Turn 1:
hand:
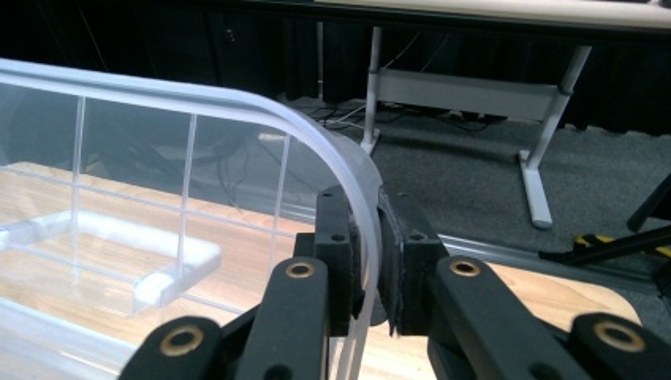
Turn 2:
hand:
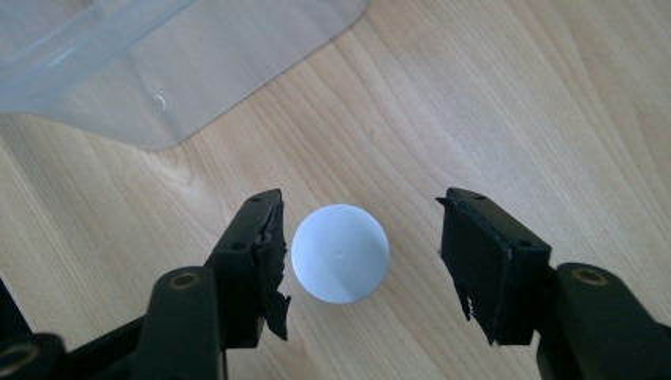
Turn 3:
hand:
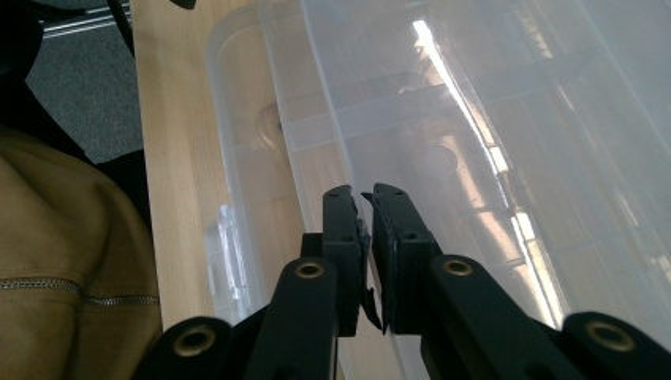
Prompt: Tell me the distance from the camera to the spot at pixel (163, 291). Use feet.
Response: Around 0.9 feet

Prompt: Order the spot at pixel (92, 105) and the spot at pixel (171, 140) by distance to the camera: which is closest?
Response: The spot at pixel (171, 140)

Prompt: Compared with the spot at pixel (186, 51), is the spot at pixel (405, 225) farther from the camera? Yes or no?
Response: No

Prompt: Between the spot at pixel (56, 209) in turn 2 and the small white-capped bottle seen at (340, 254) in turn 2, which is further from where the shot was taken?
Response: The spot at pixel (56, 209) in turn 2

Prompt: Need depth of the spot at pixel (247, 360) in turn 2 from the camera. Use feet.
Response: Around 0.6 feet

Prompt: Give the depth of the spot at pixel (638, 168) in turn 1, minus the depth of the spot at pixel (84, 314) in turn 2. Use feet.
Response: 4.6 feet

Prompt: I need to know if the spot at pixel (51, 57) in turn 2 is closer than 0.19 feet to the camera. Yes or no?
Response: No

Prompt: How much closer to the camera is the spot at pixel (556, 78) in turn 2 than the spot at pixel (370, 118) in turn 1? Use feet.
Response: 4.6 feet

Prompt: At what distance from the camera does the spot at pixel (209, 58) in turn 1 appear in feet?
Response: Around 4.4 feet

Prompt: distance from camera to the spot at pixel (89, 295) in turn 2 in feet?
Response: Around 0.6 feet

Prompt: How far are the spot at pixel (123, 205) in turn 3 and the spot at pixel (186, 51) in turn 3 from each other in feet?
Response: Around 0.5 feet

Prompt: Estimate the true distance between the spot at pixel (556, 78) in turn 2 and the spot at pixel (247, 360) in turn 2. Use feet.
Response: Around 0.8 feet

